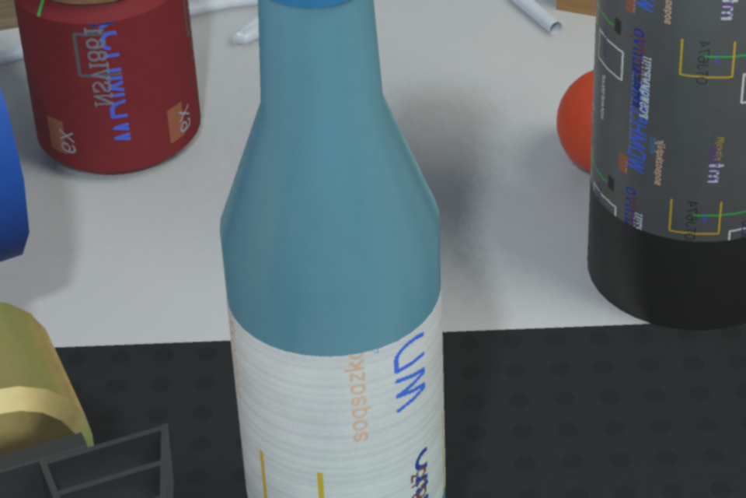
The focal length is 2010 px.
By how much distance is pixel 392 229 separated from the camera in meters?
0.523

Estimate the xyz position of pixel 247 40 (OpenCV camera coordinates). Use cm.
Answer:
(-5.5, -9.1, 87.6)

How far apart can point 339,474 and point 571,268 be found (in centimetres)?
21.0

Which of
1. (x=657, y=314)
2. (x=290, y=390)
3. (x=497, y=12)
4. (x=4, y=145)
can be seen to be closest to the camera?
(x=290, y=390)

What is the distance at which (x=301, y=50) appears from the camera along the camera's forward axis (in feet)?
1.626

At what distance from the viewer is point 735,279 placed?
70.4 cm

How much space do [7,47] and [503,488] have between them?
1.142 feet

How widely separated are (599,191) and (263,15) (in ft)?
0.790

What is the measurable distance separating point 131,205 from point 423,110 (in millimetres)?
131

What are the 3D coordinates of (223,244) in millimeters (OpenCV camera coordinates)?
(-40, -1, 539)

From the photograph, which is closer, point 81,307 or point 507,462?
point 507,462

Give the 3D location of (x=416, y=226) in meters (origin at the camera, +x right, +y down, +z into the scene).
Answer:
(0.012, -0.006, 0.530)

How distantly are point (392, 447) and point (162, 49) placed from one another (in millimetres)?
265

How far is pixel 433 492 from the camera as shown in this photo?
0.589 metres

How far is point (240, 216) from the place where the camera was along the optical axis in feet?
1.738

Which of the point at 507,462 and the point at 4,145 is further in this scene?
the point at 507,462

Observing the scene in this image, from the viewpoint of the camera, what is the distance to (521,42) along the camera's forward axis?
0.873 metres

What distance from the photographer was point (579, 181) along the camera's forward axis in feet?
2.592

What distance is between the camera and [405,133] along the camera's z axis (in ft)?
2.693

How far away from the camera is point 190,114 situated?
80.7 cm

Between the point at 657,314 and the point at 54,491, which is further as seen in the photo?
the point at 657,314

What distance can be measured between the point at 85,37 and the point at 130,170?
6.5 cm

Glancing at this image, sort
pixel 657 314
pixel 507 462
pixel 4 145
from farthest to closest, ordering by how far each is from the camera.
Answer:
pixel 657 314 → pixel 507 462 → pixel 4 145
